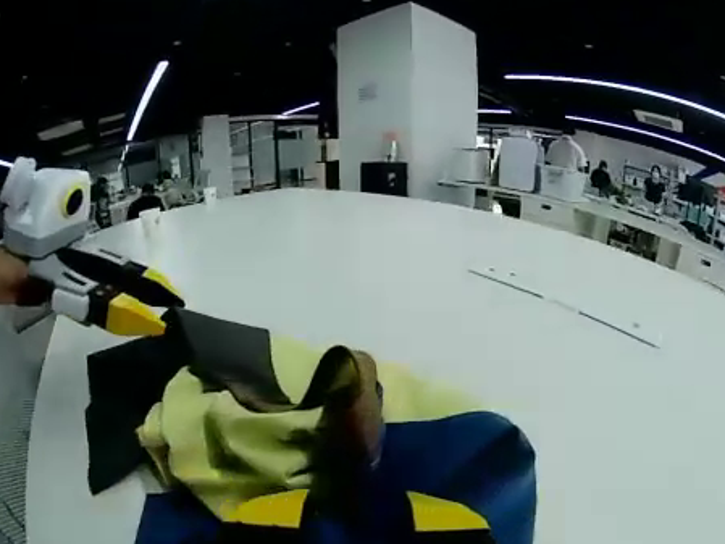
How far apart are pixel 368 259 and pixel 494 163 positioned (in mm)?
2300

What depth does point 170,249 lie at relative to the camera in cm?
69.5

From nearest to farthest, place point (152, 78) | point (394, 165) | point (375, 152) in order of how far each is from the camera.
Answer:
point (394, 165)
point (375, 152)
point (152, 78)

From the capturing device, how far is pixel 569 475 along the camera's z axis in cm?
15.1

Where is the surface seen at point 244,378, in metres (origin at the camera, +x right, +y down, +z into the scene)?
(-0.073, 0.064, 0.193)

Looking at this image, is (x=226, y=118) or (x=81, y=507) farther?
(x=226, y=118)

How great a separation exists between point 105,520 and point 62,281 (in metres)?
0.174

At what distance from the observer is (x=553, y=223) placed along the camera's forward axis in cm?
203.3

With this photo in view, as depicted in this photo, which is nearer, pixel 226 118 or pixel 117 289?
pixel 117 289

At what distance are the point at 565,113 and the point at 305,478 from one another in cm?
734.5

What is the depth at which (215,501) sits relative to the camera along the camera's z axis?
0.126m

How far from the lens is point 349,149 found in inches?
128.39

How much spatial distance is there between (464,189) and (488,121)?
4.177m

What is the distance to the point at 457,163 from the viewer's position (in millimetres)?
2602

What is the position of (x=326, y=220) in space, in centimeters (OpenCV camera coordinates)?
(-8.9, -13.4, 86.9)

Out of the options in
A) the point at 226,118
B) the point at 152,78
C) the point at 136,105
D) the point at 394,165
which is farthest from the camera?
the point at 226,118

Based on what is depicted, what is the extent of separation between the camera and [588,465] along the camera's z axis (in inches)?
6.09

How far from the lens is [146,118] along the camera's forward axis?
16.467 feet

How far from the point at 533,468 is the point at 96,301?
282 millimetres

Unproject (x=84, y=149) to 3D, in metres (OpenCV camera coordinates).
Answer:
(-5.283, -2.761, 4.739)

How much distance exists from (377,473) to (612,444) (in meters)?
0.184

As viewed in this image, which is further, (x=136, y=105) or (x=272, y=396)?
(x=136, y=105)

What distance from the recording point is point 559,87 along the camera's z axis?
469.6cm
